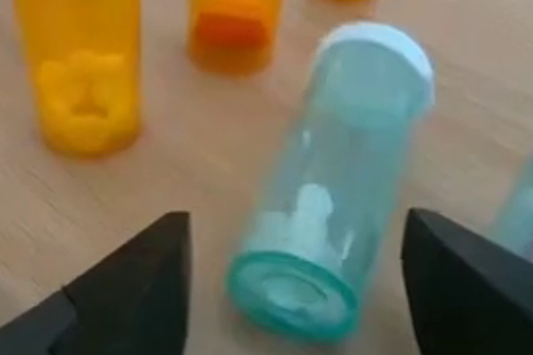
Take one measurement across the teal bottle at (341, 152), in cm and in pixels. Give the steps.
True span ≈ 6.2 cm
Endpoints: (280, 333), (385, 27)
Span in the image = √((385 − 280)² + (333 − 27)²) = 324 px
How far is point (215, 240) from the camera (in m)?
0.120
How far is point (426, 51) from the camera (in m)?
0.170
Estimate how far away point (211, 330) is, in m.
0.107
